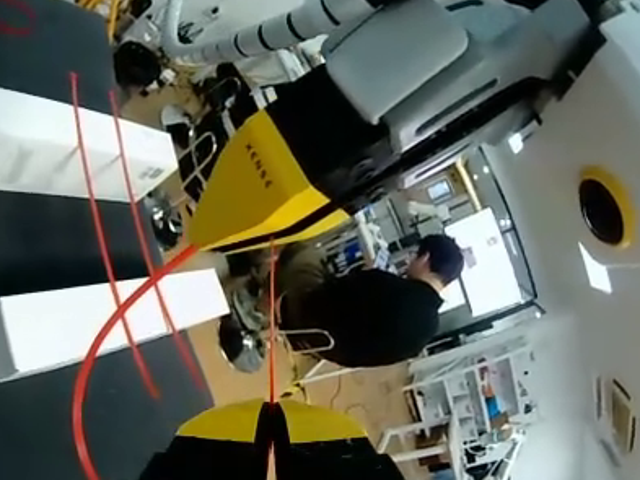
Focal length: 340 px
depth from camera for point (518, 122)
Options: 0.27 m | 0.11 m | 0.17 m | 0.07 m
Answer: 0.11 m
distance from point (518, 122) to point (249, 95)?
Options: 2.07 m | 0.70 m | 1.20 m | 0.40 m
Answer: 1.20 m
I'd like the distance from the camera to point (105, 301).
Options: 1.65 m | 0.90 m | 0.27 m | 0.49 m
Answer: 0.27 m
Is point (461, 285) further away from the camera than point (228, 134)?
Options: No | Yes
Answer: Yes
How far apart are point (105, 301) and point (461, 285) in real space, point to point?
Options: 1.07 m | 2.12 m
Answer: 2.12 m
State how much farther from the camera point (486, 388) is than point (249, 95).
Options: 5.25 m | 2.64 m
Answer: 2.64 m
